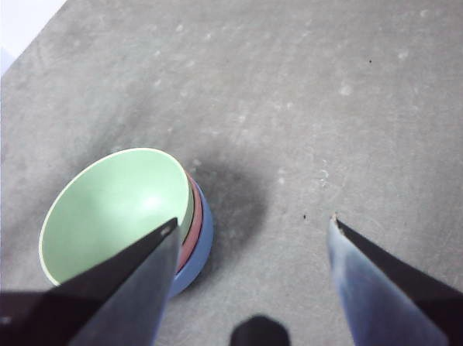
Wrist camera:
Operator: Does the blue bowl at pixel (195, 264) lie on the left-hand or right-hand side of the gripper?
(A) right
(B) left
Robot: B
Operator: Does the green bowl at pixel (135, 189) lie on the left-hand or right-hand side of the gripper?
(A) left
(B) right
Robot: A
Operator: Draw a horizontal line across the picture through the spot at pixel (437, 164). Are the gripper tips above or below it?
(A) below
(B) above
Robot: A
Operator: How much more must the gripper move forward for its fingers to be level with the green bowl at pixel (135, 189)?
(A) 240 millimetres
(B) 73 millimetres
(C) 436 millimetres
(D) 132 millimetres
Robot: A
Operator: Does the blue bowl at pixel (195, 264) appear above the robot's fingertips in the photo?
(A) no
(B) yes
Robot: A
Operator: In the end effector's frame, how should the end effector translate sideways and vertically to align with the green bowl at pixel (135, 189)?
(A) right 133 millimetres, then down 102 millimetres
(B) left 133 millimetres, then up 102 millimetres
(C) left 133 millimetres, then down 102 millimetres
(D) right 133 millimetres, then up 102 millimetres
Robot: C
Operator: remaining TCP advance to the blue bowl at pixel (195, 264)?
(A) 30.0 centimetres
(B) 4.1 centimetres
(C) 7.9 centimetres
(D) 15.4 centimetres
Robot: D
